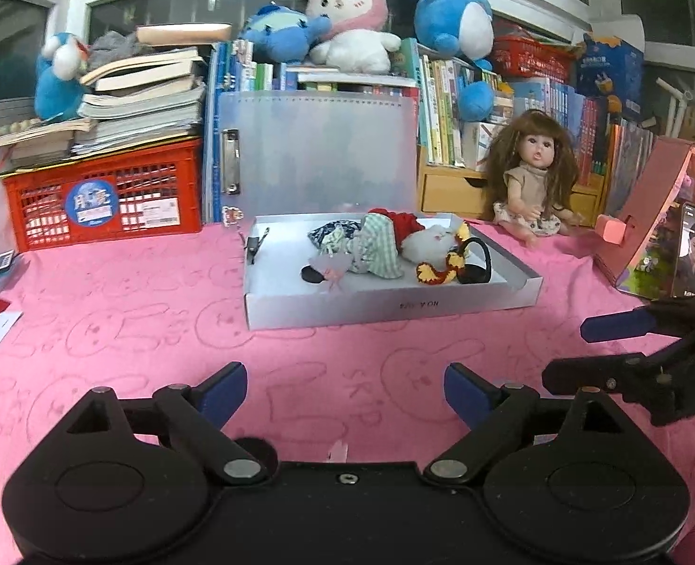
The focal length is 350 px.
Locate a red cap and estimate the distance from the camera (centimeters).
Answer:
(406, 224), 42.9 centimeters

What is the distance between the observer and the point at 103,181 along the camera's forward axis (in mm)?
429

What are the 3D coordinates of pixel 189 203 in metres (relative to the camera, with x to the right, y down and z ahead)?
(-0.236, -0.118, 0.480)

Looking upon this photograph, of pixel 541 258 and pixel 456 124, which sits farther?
pixel 456 124

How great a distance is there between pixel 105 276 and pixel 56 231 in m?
0.22

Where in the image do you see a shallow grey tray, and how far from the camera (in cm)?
(396, 307), 30.1 cm

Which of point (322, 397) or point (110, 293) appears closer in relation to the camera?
point (322, 397)

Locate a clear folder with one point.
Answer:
[321, 153]

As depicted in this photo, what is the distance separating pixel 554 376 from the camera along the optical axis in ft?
0.49

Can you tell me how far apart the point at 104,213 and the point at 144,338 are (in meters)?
0.32

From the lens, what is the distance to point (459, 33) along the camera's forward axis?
20.10 inches

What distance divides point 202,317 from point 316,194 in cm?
30.6

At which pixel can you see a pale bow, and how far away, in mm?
(332,270), 351 mm

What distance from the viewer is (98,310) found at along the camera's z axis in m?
0.29

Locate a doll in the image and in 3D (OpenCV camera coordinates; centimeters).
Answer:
[536, 182], at (33.1, -17.4, 53.8)

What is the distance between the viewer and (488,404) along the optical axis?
0.313ft

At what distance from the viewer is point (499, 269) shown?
40.2 centimetres

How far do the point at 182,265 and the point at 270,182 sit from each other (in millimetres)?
189

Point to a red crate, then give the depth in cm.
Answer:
[104, 203], 44.5 cm

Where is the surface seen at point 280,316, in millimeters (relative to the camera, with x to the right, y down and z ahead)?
(-55, 28, 283)

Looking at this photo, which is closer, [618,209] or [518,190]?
[518,190]

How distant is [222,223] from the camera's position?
0.53 m

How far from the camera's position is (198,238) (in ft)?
1.57
